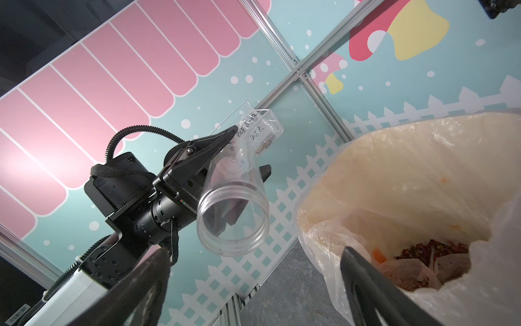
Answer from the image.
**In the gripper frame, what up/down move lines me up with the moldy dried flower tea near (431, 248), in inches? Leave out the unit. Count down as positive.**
7.6

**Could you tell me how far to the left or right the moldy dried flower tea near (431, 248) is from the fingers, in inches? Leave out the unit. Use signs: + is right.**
12.3

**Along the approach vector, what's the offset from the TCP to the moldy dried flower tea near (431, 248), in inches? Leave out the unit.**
6.5

